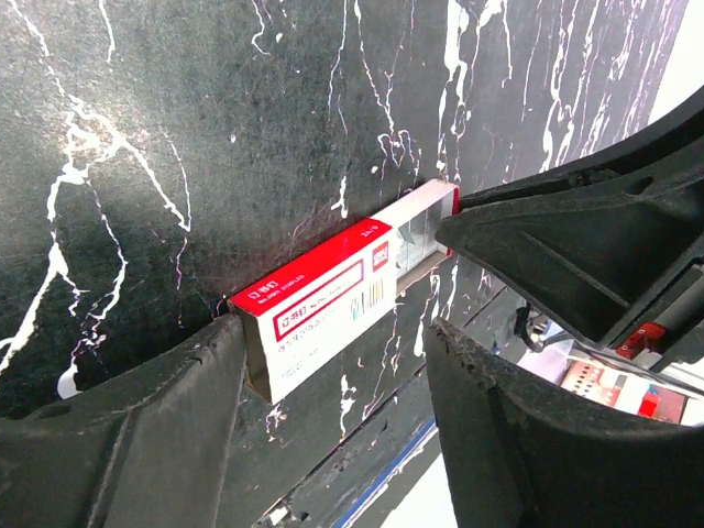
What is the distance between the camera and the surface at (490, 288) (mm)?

About 340mm

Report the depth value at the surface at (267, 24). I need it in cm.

About 12.2cm

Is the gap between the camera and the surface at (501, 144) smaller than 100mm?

No

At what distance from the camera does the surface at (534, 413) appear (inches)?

About 2.9in

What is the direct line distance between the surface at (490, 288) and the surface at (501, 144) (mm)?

About 112mm

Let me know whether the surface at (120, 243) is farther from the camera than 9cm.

Yes

